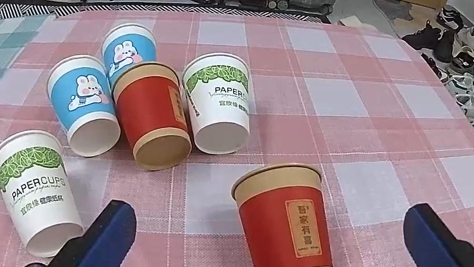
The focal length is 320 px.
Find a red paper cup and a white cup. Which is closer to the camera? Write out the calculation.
Red paper cup: at (278, 201), depth ≈ 21.8 cm
White cup: at (214, 82), depth ≈ 31.3 cm
Compare the depths: 21.8 < 31.3
Closer to the camera: red paper cup
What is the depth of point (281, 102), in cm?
40.4
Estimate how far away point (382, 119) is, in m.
0.41
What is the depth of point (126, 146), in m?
0.31
